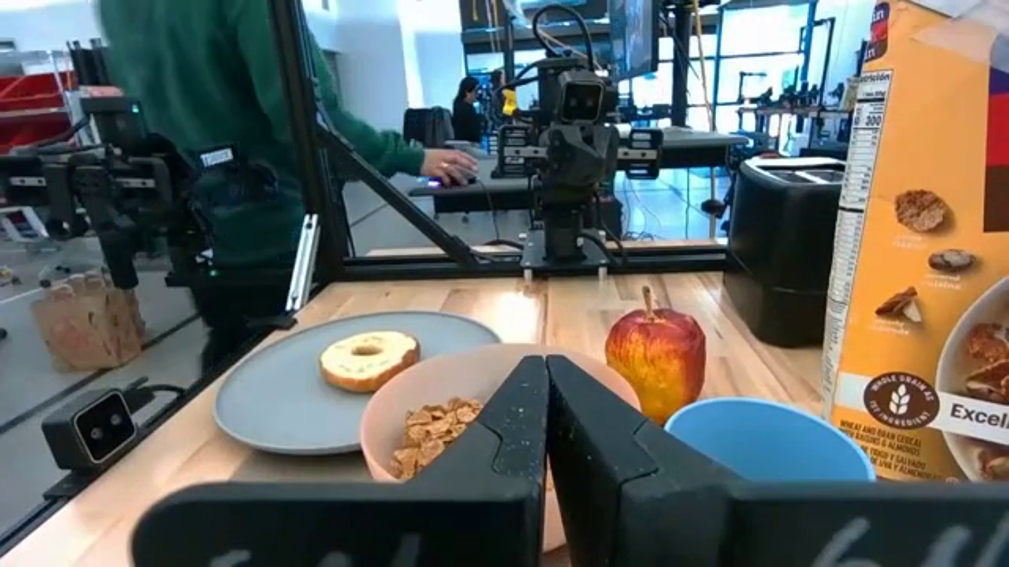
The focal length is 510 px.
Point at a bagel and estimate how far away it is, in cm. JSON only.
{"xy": [369, 356], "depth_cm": 48.6}
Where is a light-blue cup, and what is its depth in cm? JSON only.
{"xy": [762, 438], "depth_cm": 24.3}
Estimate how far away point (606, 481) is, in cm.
6.5
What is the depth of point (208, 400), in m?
0.481
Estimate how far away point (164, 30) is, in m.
0.791
